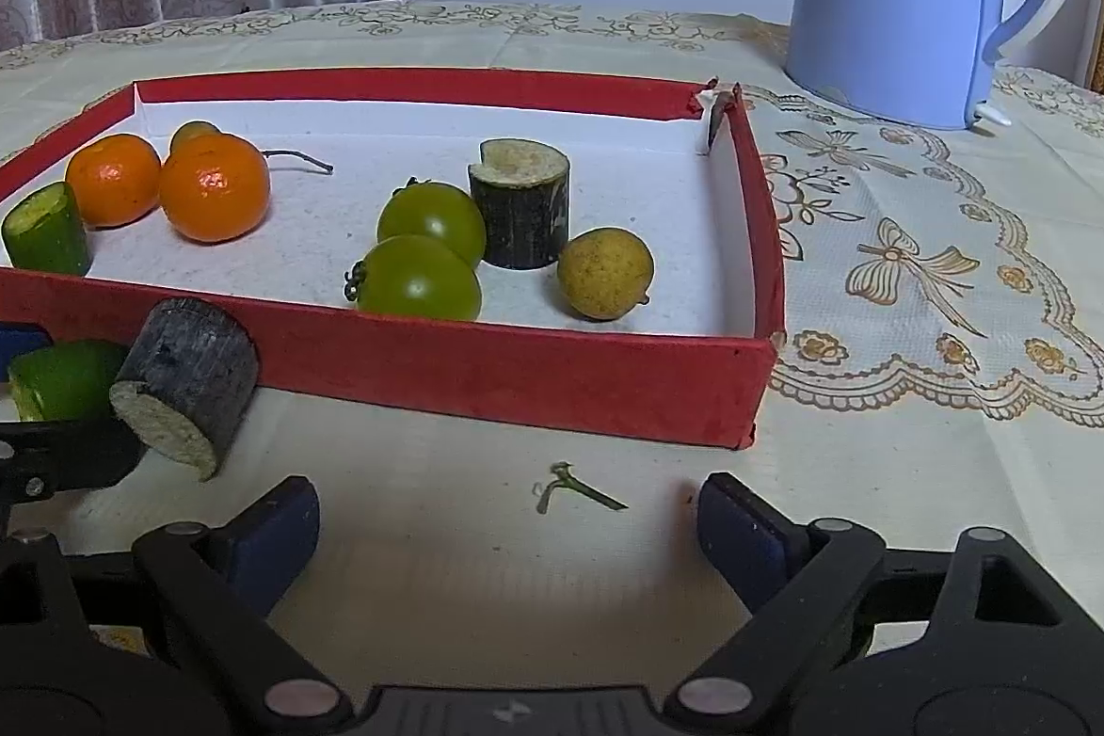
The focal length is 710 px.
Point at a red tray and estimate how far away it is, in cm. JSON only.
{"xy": [517, 370], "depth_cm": 17.0}
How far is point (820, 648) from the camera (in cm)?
6.3
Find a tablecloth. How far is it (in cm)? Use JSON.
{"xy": [987, 375], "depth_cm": 19.8}
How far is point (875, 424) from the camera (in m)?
0.183
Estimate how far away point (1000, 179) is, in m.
0.332
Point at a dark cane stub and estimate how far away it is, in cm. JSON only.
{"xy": [519, 205], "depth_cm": 23.1}
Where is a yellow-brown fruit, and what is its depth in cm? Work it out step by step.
Location: (603, 273)
Edge pixels: (556, 274), (654, 274)
Apparent size = 654 − 556 = 98 px
Actual size ≈ 3.0 cm
Depth = focal length × actual size / apparent size = 710 × 3.0 / 98 = 21.7 cm
